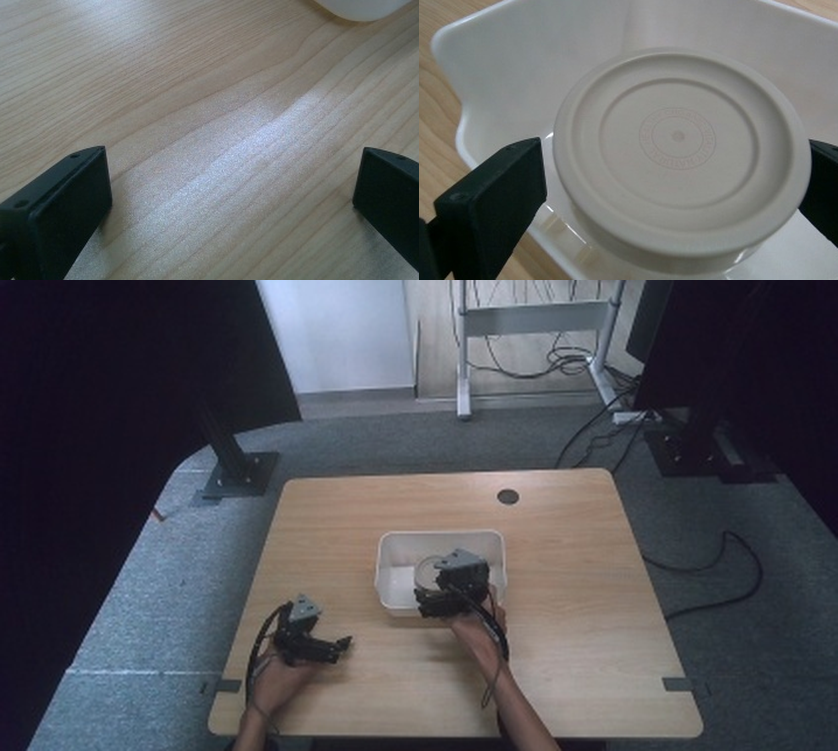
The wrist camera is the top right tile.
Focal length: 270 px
For the cream lid at x=681, y=152, the width is 74 millimeters.
Between the white plastic bin at x=777, y=54 and the cream lid at x=681, y=152, the greater distance from the camera belongs to the white plastic bin.
